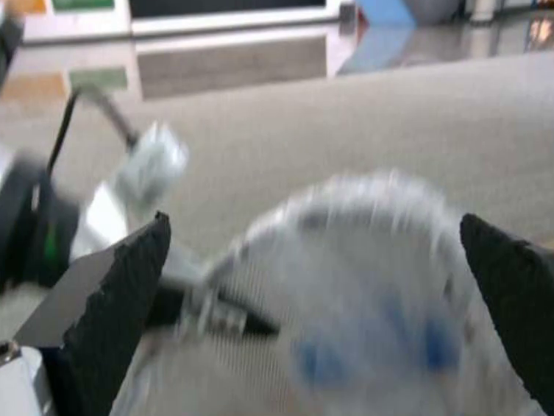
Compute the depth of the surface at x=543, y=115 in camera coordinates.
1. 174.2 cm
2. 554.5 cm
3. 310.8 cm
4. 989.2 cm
1.
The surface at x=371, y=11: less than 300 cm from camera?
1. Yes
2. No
2.
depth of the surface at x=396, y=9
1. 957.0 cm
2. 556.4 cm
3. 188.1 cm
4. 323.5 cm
2.
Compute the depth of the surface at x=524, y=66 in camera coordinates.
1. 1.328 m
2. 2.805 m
2.
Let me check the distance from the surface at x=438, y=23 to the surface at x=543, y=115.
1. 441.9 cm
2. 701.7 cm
1.
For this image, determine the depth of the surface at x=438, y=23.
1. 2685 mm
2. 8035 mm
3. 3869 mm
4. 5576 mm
4.
